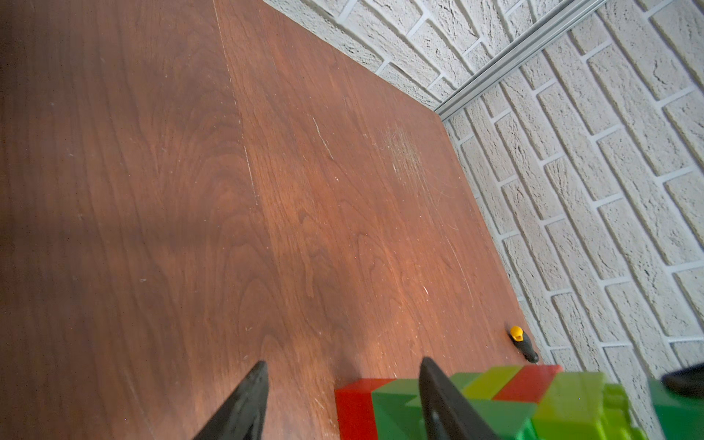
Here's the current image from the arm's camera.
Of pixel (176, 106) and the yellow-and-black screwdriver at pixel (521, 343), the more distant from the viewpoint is the yellow-and-black screwdriver at pixel (521, 343).
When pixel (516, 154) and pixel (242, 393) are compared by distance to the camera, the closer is pixel (242, 393).
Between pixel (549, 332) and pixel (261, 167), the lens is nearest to pixel (261, 167).
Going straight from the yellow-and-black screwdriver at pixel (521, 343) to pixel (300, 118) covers 515 mm.
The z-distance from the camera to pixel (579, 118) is 526 mm.
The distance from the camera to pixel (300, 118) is 276 mm.
